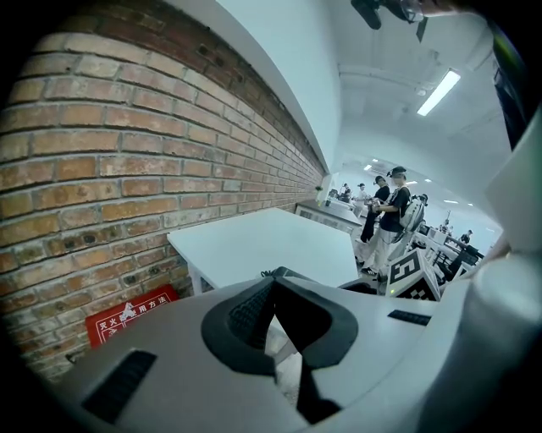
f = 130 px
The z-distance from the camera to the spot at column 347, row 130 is 2.42 metres.
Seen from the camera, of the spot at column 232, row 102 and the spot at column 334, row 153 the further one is the spot at column 334, row 153.
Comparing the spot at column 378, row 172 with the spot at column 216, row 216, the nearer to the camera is the spot at column 216, row 216.
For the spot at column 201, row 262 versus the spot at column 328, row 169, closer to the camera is the spot at column 201, row 262.
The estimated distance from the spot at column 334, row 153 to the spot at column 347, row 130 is 0.99 metres.
